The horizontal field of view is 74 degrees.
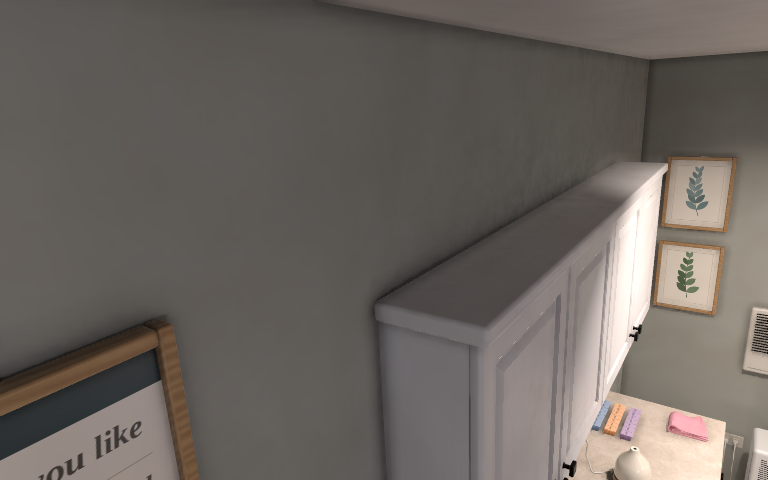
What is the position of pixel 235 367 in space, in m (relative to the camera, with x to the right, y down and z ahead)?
(-0.180, 0.155, 0.615)

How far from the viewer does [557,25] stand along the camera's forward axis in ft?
3.369

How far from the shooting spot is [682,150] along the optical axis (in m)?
2.638

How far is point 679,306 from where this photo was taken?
2808 mm

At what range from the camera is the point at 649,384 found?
9.953 ft

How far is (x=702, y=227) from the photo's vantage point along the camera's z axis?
264.9 centimetres

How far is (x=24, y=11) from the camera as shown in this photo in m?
0.399

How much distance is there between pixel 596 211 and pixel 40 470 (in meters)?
1.299

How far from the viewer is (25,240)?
418 millimetres

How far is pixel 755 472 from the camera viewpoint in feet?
8.096

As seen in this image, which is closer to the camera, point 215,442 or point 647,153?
point 215,442

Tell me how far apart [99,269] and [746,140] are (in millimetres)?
2897

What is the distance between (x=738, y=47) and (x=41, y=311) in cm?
245.1

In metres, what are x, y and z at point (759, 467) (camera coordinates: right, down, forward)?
(1.814, 1.099, 2.452)

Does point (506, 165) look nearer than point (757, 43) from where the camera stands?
Yes

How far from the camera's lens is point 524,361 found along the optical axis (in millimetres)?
922

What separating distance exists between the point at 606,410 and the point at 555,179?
1332mm

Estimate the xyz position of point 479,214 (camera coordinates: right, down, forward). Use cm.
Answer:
(21.4, -5.7, 113.9)

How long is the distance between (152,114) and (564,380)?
1045mm

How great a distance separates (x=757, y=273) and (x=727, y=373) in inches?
23.32

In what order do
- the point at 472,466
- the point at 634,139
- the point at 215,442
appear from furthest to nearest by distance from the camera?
1. the point at 634,139
2. the point at 472,466
3. the point at 215,442

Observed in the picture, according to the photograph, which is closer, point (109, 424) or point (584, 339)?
point (109, 424)

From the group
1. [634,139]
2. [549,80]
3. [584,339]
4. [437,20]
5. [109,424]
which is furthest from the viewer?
[634,139]
